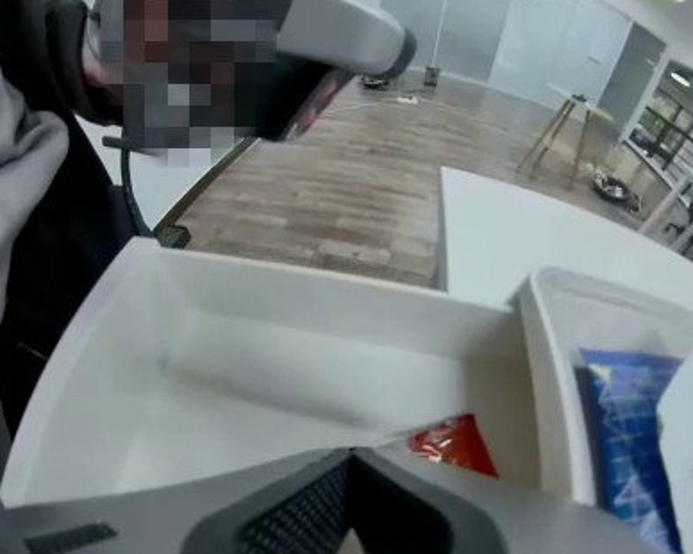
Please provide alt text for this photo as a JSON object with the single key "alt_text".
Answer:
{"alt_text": "View from a gripper above a white bin holding a red packet, beside another bin holding a blue packet, in a room with a wood-look floor."}
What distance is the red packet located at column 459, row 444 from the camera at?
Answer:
120 millimetres.
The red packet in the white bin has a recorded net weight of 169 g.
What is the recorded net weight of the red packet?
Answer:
169 g
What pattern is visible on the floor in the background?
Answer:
Wood-grain planks
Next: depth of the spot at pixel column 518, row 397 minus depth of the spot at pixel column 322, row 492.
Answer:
58 millimetres.
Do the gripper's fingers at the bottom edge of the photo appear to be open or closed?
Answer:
Closed, or nearly so
